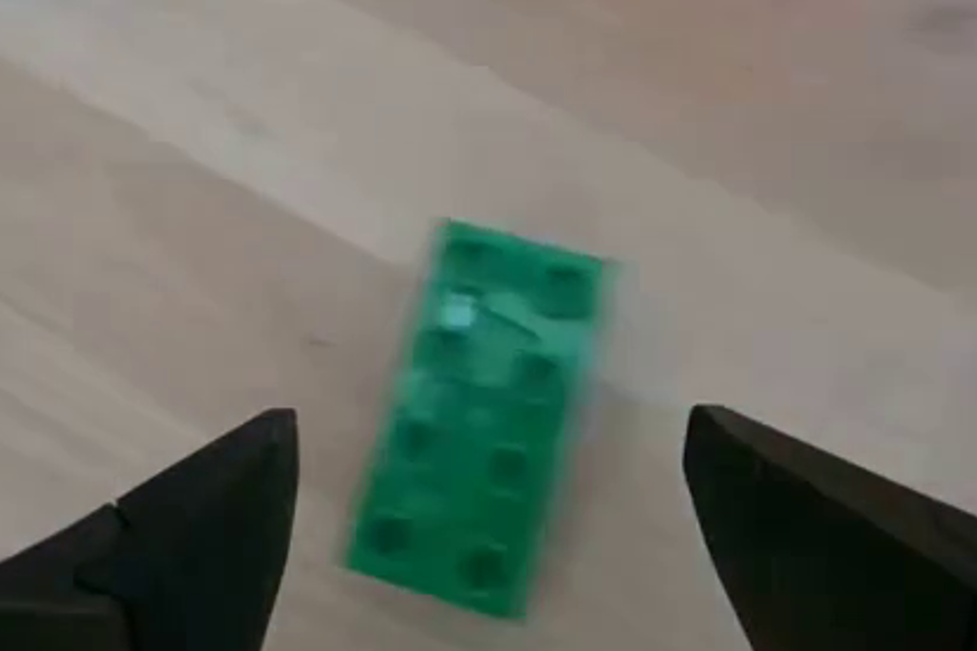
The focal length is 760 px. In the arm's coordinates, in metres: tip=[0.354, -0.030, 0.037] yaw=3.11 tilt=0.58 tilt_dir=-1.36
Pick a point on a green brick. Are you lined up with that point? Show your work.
Green brick: pixel (499, 347)
Where the gripper would land: (500, 441)
Error right in the image ~ -0.001 m
Error up in the image ~ 0.018 m
Image right, in the arm's axes = (cos(yaw), sin(yaw)) = (cos(3.11), sin(3.11)) = (-1.000, 0.032)
Image up, in the arm's axes = (-sin(yaw), cos(yaw)) = (-0.032, -1.000)
Move = error right * image right + error up * image up = -0.001 * (-1.000, 0.032) + 0.018 * (-0.032, -1.000) = (0.000, -0.018) m
New position = tip + move = (0.354, -0.030) + (0.000, -0.018) = (0.354, -0.048) m
Length of the move = sqrt(0.000**2 + (-0.018)**2) = 0.018 m
Lined up (within 0.02 m)? 0.018 < 0.02, so yes
